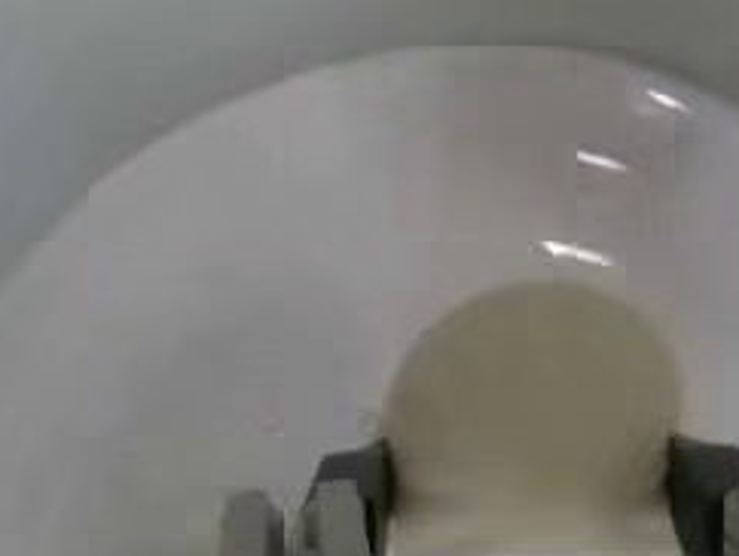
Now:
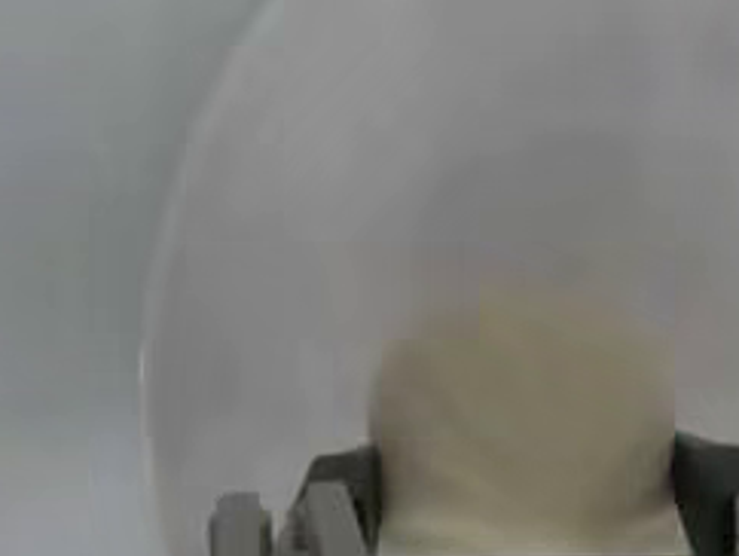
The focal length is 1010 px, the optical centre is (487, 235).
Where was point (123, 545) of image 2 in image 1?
out of view
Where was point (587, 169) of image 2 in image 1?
[299, 437]
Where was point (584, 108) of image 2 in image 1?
[292, 382]
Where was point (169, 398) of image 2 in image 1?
out of view
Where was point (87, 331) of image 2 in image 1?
out of view
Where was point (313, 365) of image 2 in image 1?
out of view
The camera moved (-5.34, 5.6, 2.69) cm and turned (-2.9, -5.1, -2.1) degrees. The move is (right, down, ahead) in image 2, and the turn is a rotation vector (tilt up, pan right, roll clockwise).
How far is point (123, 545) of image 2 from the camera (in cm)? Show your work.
In image 1: out of view, so can't triangulate
Depth ≈ 25.1 cm
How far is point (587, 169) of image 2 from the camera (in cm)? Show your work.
In image 1: (299, 437)
Lens distortion: small
Without the rotation = (299, 437) rotated by (2.9, 5.1, 2.1) degrees = (386, 377)
Disparity in y = 377 - 169 = 208 px
Pixels from centre = 377 - 235 = 142 px
Depth = (focal length × move down - pixels from centre × move ahead) / disparity = (1010 × 5.6 - 142 × 2.69) / 208 = (5656 - 381.98) / 208 = 5274.02 / 208 = 25.4 cm
